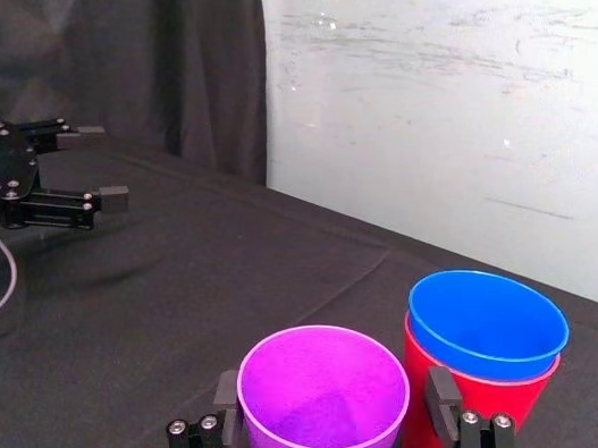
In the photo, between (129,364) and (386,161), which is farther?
(386,161)

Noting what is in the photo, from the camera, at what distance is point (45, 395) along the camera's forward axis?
0.256 meters

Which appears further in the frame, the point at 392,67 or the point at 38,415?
the point at 392,67

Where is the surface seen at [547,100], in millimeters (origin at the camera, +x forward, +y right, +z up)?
(590, 328, 163)

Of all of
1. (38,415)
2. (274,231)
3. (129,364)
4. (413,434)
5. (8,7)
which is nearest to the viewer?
(413,434)

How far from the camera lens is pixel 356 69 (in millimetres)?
757

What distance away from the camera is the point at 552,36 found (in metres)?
0.566

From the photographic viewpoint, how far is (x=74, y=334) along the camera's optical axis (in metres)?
0.306

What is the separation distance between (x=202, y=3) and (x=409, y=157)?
43.8cm

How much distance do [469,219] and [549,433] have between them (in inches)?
19.81

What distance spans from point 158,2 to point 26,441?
0.713 m

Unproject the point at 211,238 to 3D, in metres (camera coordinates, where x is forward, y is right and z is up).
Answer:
(0.440, -0.086, -0.015)

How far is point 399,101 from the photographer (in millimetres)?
724

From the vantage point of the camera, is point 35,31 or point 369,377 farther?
point 35,31

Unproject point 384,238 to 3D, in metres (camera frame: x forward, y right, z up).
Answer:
(0.448, 0.085, -0.015)

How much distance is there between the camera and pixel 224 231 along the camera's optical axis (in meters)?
0.454

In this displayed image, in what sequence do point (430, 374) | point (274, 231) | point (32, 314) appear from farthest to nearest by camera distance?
point (274, 231), point (32, 314), point (430, 374)

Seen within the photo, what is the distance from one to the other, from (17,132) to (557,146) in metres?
0.614

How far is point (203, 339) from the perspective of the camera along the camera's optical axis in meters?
0.304

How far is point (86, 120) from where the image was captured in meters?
0.757

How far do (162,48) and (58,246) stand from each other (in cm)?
48.1

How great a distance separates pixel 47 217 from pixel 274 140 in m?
0.669

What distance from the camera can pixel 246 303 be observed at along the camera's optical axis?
34.3 centimetres
